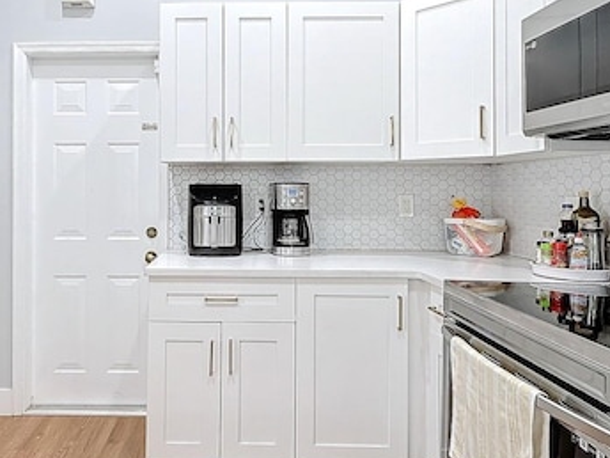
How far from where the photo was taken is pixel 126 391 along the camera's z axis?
3.64 m

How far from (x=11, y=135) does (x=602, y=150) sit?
108 inches

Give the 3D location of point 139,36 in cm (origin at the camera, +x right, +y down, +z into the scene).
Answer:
(-88, -102, 345)

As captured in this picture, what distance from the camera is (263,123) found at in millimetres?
3134

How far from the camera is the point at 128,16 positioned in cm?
344

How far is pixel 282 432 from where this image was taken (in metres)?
2.83

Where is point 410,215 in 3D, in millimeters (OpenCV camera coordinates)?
(532, -72, 3583)

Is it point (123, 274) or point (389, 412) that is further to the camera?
point (123, 274)

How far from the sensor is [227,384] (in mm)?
2798

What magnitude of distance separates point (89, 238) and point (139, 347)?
0.65m

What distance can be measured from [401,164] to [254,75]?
93 cm

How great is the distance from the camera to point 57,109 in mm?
3538

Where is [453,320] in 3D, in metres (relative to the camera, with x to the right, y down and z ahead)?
(0.45, 0.28, 2.21)

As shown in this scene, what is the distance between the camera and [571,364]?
1.48 metres

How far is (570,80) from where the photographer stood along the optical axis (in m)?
2.01

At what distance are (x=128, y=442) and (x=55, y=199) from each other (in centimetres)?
133

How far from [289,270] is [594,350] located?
152cm

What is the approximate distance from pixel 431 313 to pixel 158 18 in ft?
6.60

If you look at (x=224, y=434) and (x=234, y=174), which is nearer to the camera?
(x=224, y=434)

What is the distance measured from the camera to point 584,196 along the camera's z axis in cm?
269
